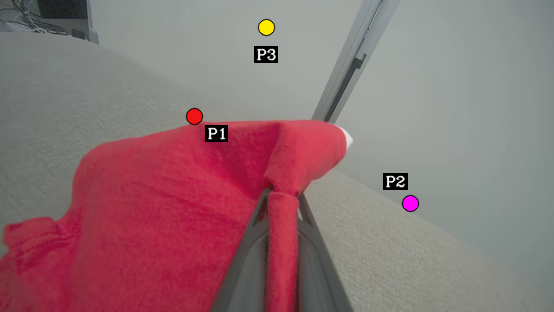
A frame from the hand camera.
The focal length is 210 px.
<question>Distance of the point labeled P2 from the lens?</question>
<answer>The point labeled P2 sits about 60.9 centimeters away.</answer>
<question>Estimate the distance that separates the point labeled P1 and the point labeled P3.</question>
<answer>Roughly 41.6 centimeters in a straight line.</answer>
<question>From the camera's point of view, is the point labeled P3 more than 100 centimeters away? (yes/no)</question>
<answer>No</answer>
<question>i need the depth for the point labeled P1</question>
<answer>Somewhere near 30.5 centimeters.</answer>
